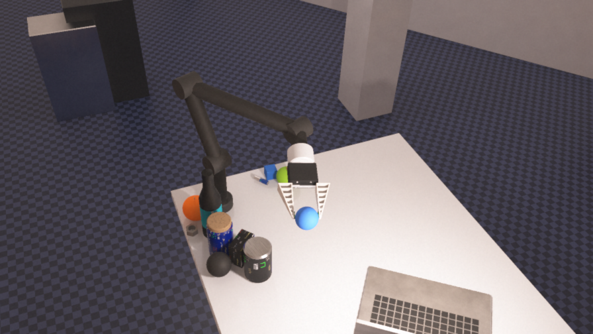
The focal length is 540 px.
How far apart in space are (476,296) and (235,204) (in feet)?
2.395

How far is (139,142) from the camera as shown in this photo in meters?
2.868

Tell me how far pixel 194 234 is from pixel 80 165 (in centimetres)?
145.3

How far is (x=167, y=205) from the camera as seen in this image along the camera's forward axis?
253.6 centimetres

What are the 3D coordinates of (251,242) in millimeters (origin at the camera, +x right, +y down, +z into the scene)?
(-115, 194, 1382)

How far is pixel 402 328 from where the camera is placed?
1.322m

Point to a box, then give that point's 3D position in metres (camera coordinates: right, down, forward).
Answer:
[238, 247], at (-0.153, 0.212, 1.415)

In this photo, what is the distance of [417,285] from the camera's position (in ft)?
4.652

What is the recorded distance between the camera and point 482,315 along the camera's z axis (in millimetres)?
1358

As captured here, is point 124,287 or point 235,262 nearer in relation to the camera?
point 235,262

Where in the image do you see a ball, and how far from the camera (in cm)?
(218, 264), 138.8 cm

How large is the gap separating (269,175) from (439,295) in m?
0.629

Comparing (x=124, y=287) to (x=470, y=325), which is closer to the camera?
(x=470, y=325)

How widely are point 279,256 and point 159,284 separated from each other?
3.010 ft

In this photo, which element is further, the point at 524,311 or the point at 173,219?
the point at 173,219

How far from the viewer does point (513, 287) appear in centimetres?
143.9

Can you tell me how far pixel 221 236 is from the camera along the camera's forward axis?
1400 millimetres

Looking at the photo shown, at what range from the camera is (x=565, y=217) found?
257.0cm

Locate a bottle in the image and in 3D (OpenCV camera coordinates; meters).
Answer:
(208,198), at (-0.233, 0.084, 1.426)

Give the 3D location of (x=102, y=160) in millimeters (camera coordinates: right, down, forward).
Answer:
(-995, -32, 2753)
